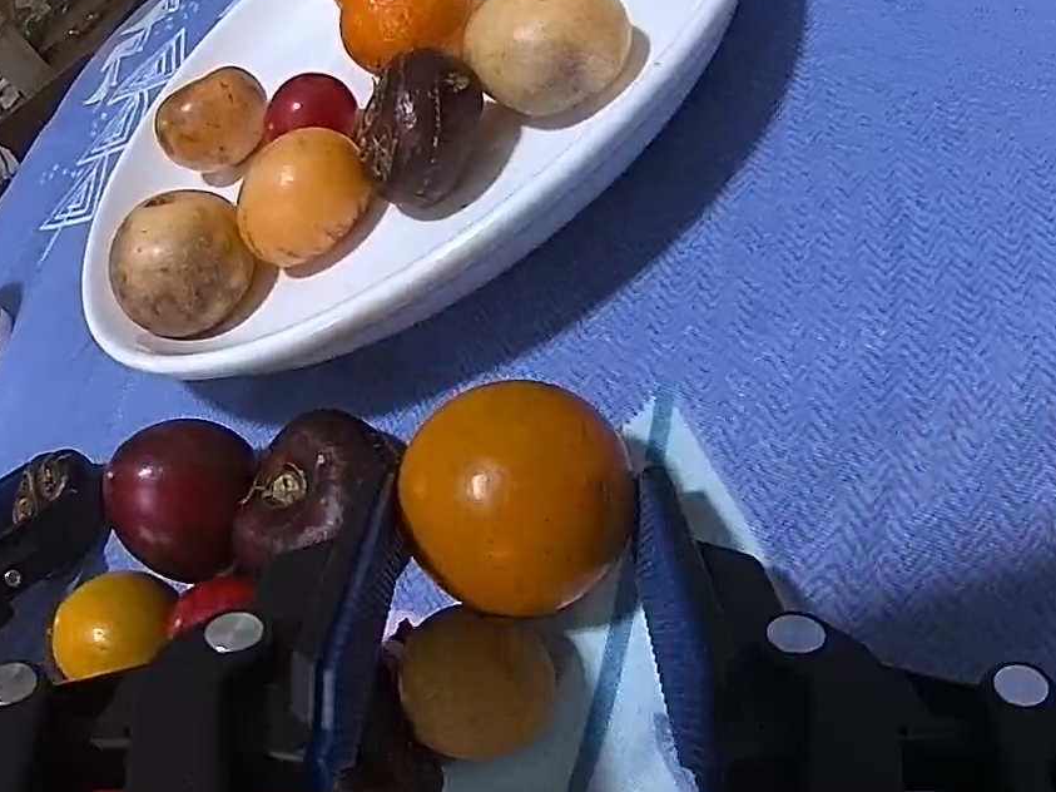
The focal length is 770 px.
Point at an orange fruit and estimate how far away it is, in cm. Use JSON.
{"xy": [516, 499], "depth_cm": 10.7}
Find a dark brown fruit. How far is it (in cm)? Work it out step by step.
Position in the image: (420, 119)
Edges: (389, 199), (449, 54)
Size in pixels = sqrt((449 - 389)^2 + (199 - 54)^2) = 157 px
Real size ≈ 3.9 cm
Depth = focal length * real size / size in pixels = 770 * 3.9 / 157 = 19.1 cm
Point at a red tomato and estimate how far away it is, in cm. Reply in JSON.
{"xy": [315, 97], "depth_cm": 22.7}
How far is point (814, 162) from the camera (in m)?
0.160
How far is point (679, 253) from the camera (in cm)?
16.5
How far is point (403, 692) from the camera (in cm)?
10.7
